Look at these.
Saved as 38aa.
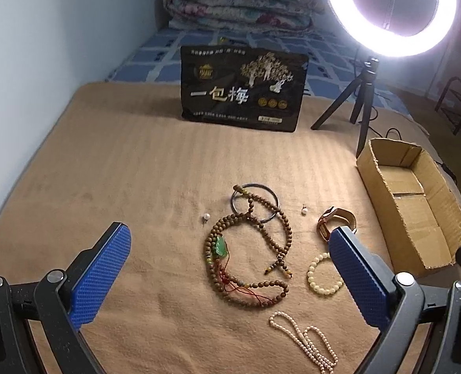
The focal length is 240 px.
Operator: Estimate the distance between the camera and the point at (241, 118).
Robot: Close to 0.463m.
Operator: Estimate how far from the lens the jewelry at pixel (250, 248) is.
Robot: The depth is 0.314m.
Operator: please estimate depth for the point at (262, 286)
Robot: It's roughly 0.260m from the lens.
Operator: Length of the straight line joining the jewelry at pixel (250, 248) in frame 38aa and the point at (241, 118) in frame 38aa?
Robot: 0.263m or so.
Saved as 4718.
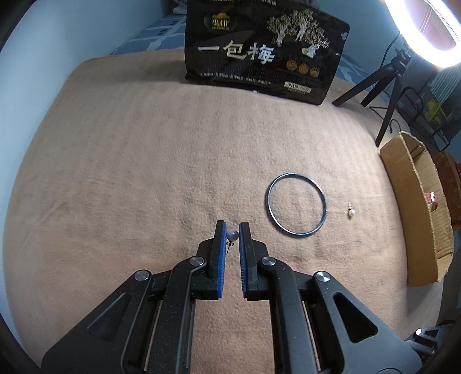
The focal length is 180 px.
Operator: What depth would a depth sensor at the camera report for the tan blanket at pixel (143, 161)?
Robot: It's about 0.172m away.
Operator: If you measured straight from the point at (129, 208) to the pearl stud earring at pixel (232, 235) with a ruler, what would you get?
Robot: roughly 0.100m
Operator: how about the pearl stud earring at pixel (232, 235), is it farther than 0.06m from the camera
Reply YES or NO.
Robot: YES.
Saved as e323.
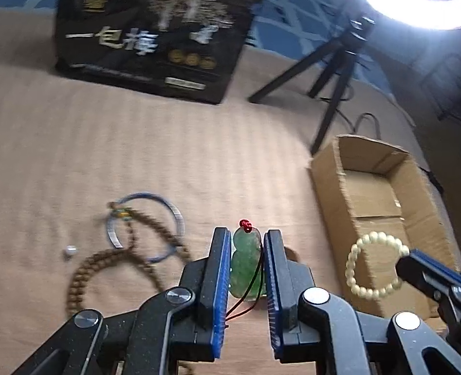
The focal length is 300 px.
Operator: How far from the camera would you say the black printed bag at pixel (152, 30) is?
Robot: About 0.309m.
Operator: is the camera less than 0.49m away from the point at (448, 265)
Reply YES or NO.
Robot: YES.
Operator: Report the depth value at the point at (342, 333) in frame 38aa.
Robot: Somewhere near 0.240m.
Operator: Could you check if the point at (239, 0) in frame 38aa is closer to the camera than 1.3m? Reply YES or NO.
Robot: YES.
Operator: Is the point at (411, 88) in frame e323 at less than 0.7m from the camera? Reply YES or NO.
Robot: NO.
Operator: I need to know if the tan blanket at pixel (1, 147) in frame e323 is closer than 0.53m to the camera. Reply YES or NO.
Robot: YES.
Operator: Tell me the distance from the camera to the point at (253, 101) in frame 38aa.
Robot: Estimated at 0.441m.
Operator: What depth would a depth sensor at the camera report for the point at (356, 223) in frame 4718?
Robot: Maybe 0.173m.
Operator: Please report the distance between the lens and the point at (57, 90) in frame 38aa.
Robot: Estimated at 0.415m.
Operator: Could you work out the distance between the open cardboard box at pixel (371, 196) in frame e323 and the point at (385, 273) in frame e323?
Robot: 0.119m or so.
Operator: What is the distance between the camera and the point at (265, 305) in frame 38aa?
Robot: Close to 0.262m.
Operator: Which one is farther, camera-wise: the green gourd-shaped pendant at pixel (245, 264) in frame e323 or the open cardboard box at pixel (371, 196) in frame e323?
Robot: The farther one is the open cardboard box.
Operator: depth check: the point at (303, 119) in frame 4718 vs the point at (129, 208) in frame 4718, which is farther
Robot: The point at (303, 119) in frame 4718 is further away.
